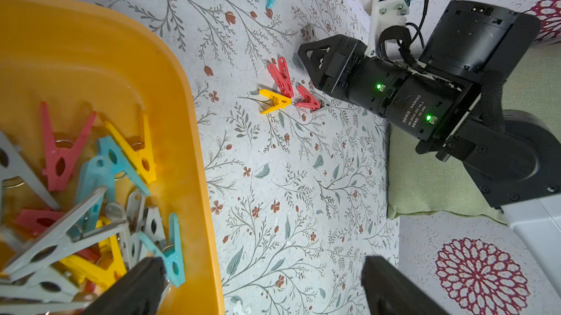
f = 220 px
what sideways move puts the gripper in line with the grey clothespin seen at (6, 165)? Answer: Left 15.9 centimetres
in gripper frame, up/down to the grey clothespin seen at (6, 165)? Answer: Up 1.6 centimetres
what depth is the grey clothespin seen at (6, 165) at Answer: 13.5 centimetres
